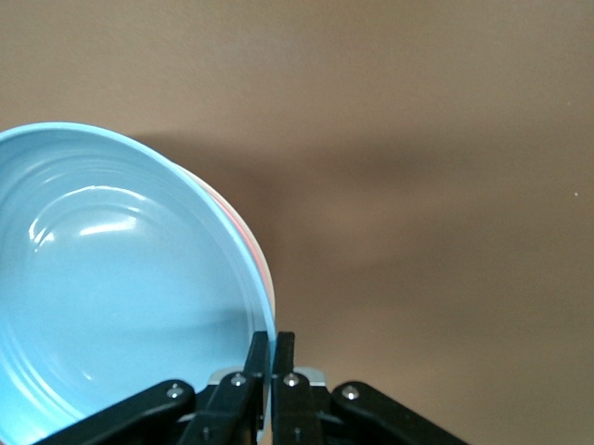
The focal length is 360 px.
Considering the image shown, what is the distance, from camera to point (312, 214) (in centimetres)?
22.5

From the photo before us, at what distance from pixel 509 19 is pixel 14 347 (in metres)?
0.31

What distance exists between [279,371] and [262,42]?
0.17 meters

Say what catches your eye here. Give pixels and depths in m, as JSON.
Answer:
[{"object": "blue plate", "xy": [111, 278], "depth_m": 0.181}]

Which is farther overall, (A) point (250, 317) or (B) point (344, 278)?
(B) point (344, 278)

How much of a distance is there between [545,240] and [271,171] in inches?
7.23

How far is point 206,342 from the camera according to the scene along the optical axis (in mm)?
188

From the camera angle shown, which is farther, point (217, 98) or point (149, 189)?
point (217, 98)

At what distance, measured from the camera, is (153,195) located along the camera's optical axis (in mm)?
170

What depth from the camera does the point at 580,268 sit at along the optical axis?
9.44 inches

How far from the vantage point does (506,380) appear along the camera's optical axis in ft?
0.88

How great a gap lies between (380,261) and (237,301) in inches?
4.00

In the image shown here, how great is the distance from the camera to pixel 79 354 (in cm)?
18.8

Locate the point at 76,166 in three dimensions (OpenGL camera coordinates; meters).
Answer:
(-0.102, 0.027, -0.164)

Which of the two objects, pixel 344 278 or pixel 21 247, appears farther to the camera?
pixel 344 278

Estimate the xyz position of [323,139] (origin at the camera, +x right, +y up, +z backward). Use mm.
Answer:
(14, 50, -211)

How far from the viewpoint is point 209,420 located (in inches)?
3.59

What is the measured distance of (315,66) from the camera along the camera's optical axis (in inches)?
7.81
